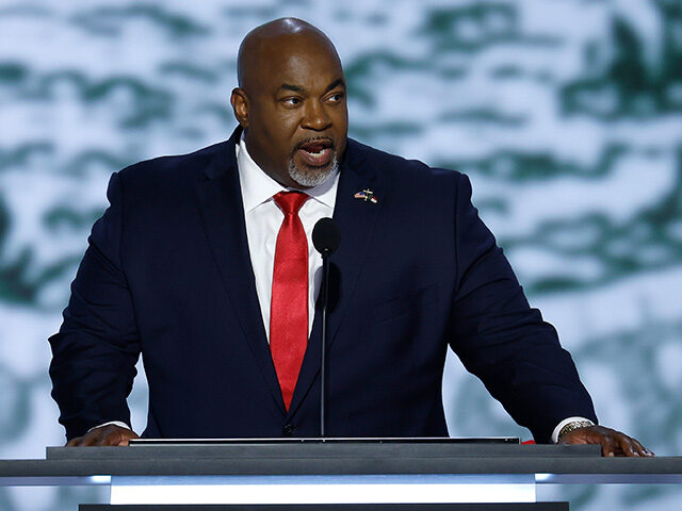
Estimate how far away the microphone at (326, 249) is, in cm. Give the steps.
Opposite edges: (326, 216), (325, 436)
Real span across the line of sight ≈ 27.3 cm
Span in the image = √((326 − 325)² + (436 − 216)²) = 220 px
Focal length ≈ 8560 px
Depth = focal length × real span / span in the image = 8560 × 27.3 / 220 = 1062.2 cm
